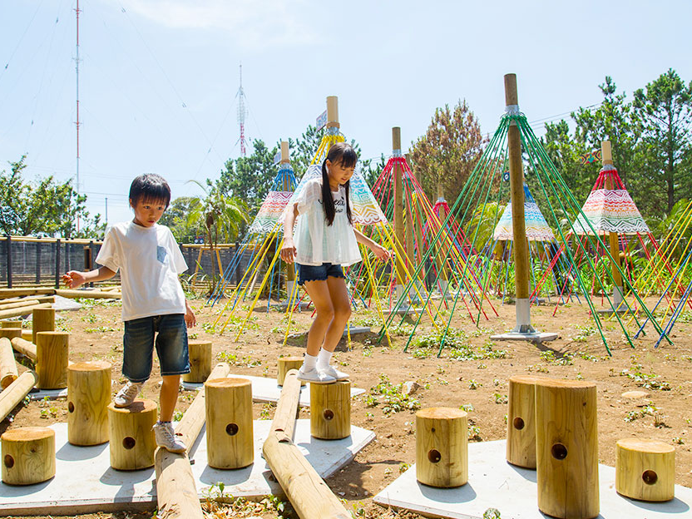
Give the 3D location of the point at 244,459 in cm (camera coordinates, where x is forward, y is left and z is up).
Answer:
(277, 50, -99)

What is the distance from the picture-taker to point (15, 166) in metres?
22.6

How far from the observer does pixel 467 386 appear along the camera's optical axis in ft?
15.5

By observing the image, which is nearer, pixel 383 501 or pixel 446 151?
pixel 383 501

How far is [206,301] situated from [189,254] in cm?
546

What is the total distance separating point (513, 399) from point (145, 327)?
1.90 meters

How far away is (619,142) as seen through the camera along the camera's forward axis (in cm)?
2050

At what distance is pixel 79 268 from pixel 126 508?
15160 mm

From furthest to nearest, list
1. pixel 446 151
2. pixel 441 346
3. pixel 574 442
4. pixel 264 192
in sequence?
pixel 264 192
pixel 446 151
pixel 441 346
pixel 574 442

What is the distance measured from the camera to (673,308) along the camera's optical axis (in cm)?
976

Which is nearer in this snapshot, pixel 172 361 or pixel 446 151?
pixel 172 361

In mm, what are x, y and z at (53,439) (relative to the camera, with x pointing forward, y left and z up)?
(2612, 1366, -842)

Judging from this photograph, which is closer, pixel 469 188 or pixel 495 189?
pixel 469 188

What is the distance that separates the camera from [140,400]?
305 centimetres

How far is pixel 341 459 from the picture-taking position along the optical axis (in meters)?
2.96

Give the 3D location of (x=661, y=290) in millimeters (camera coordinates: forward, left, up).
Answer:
(13824, -7873, -778)

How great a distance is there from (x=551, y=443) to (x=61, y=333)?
3.88 meters

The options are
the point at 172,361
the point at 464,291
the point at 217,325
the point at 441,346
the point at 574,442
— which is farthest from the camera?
the point at 464,291

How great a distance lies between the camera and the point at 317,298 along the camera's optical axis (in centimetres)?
348

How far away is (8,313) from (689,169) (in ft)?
69.0

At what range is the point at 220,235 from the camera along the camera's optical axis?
2373 centimetres

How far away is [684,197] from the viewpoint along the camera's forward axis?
20.2 metres

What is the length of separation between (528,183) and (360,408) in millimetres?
22467
